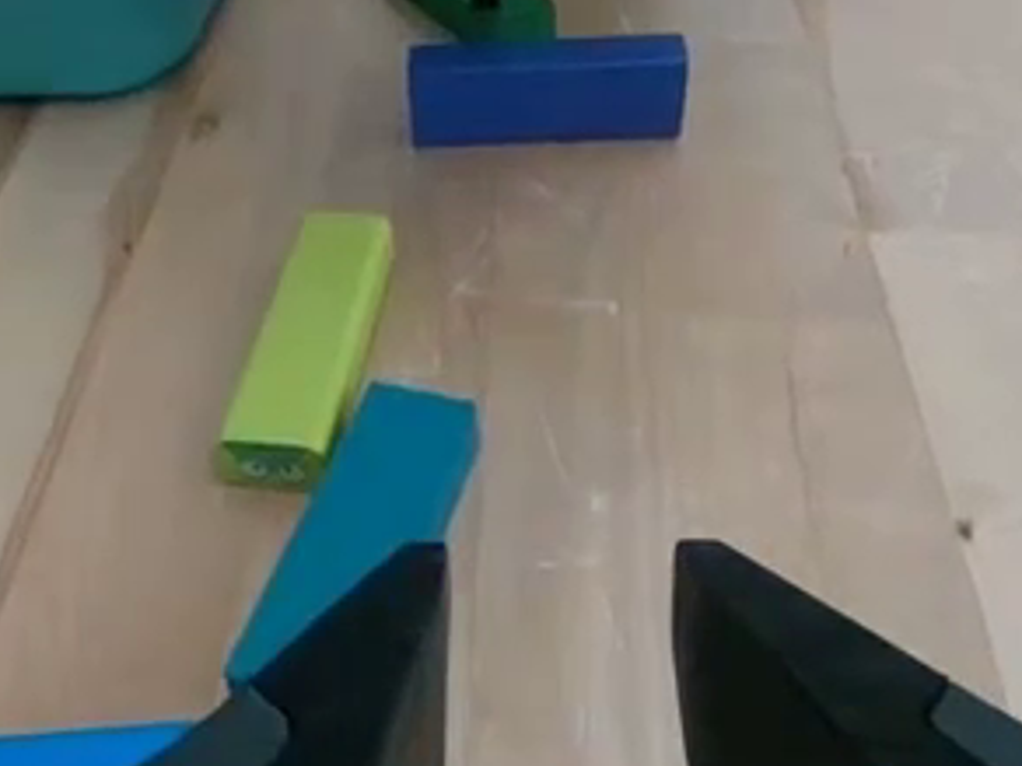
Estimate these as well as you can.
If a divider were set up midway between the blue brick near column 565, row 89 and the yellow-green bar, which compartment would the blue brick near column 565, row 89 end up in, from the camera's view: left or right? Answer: Right.
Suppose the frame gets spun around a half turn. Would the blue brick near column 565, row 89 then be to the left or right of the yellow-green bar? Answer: Left.
